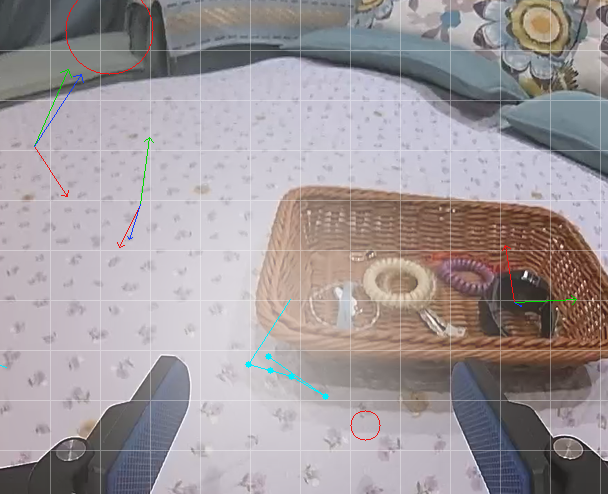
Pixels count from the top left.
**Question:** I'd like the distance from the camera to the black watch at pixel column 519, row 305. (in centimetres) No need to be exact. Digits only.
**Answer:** 32

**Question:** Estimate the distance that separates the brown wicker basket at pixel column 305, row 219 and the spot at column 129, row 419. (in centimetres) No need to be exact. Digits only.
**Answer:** 32

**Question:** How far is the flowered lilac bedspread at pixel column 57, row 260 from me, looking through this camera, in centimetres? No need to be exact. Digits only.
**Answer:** 36

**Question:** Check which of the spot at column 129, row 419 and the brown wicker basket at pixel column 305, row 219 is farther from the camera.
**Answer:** brown wicker basket at pixel column 305, row 219

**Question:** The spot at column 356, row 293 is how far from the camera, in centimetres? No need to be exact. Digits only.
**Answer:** 35

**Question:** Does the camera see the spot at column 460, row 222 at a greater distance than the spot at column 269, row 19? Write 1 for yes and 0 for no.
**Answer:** 0

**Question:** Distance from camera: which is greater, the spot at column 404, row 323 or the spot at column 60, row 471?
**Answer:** spot at column 404, row 323

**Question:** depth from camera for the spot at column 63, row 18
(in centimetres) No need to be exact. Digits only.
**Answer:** 169

